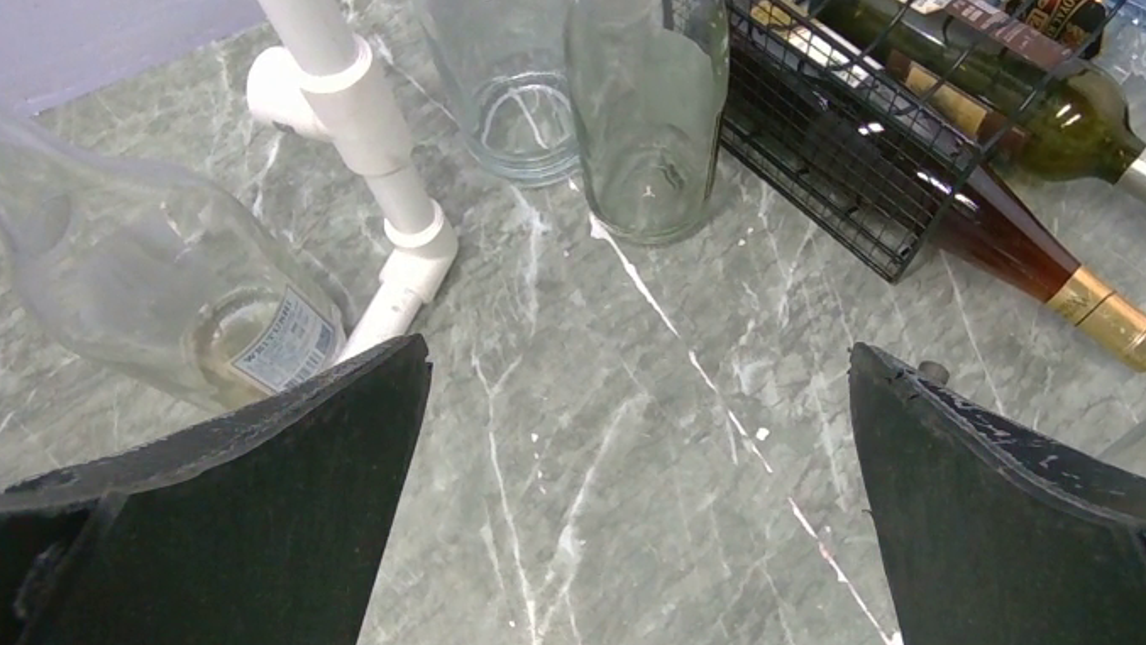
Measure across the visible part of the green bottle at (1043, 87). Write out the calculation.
True size ≈ 7.0 cm
Endpoints: (1001, 156), (1067, 50)
Size in the image = √((1067 - 1001)² + (156 - 50)²) = 125 px
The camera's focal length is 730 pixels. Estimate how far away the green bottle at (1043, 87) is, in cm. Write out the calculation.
Depth = focal length · true size / size in the image = 730 · 7.0 / 125 = 40.9 cm
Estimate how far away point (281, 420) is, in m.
0.096
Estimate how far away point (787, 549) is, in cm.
38.8
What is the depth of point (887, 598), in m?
0.378
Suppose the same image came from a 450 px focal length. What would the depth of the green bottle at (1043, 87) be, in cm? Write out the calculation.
Depth = focal length · true size / size in the image = 450 · 7.0 / 125 = 25.2 cm
